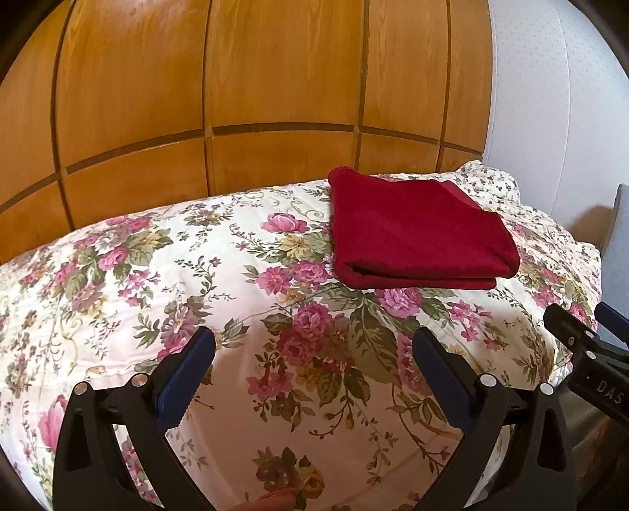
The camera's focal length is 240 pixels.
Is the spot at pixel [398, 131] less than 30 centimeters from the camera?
no

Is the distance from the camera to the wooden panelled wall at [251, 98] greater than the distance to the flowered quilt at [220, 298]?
yes

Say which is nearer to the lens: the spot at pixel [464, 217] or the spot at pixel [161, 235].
the spot at pixel [464, 217]

